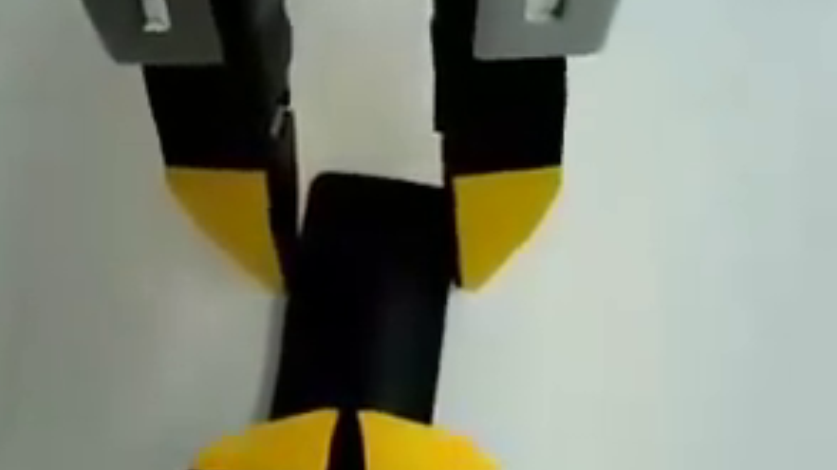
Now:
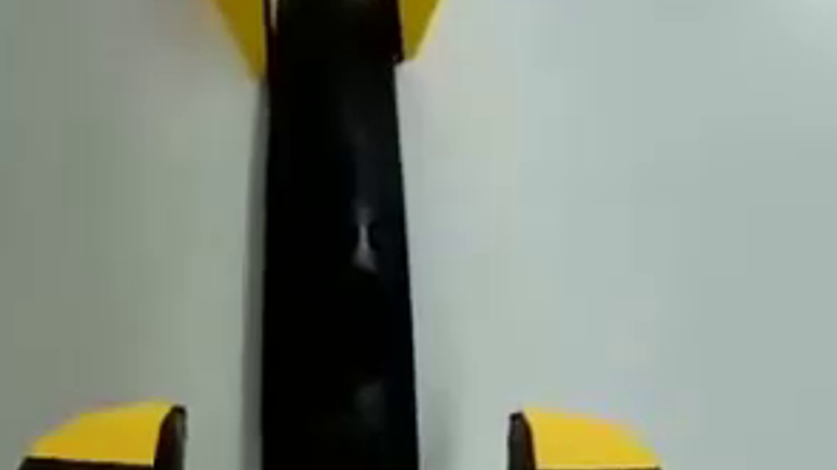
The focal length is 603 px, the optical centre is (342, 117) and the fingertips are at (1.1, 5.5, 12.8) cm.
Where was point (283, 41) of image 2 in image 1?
[308, 263]
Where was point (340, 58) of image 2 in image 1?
[383, 299]
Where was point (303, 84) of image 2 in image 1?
[326, 337]
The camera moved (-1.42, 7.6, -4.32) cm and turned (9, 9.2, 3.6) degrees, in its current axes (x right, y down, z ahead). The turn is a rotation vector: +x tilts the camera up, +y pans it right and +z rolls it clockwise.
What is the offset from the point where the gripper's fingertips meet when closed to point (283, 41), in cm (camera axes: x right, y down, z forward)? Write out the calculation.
In image 1: (308, 263)
Lens distortion: small
Without the rotation = (308, 263) rotated by (-9, -9.2, -3.6) degrees = (218, 378)
Parallax in y = 378 - 41 = 337 px
Pixels from centre = 378 - 117 = 261 px
Depth = (focal length * move down - pixels from centre * move ahead) / parallax = (603 * 7.6 - 261 * (-4.32)) / 337 = (4582.8 - (-1127.52)) / 337 = 5710.32 / 337 = 16.9 cm
Right of the camera = (x - centre x) * depth / focal length = (283 - 342) * 16.9 / 603 = -1.7 cm
Down from the camera = (y - centre y) * depth / focal length = (41 - 117) * 16.9 / 603 = -2.1 cm
Offset = (right, down, depth) - fingertips = (-1.7, -2.1, 16.9) - (1.1, 5.5, 12.8) = (-2.8, -7.6, 4.1) cm
Between the fingers? no
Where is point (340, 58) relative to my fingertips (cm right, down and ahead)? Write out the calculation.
In image 1: (383, 299)
Lens distortion: small
Without the rotation = (383, 299) rotated by (-9, -9.2, -3.6) degrees = (301, 409)
Parallax in y = 409 - 58 = 351 px
Pixels from centre = 409 - 117 = 292 px
Depth = (focal length * move down - pixels from centre * move ahead) / parallax = (603 * 7.6 - 292 * (-4.32)) / 351 = (4582.8 - (-1261.44)) / 351 = 5844.24 / 351 = 16.7 cm
Right of the camera = (x - centre x) * depth / focal length = (340 - 342) * 16.7 / 603 = -0.1 cm
Down from the camera = (y - centre y) * depth / focal length = (58 - 117) * 16.7 / 603 = -1.6 cm
Offset = (right, down, depth) - fingertips = (-0.1, -1.6, 16.7) - (1.1, 5.5, 12.8) = (-1.2, -7.1, 3.9) cm
Between the fingers? no
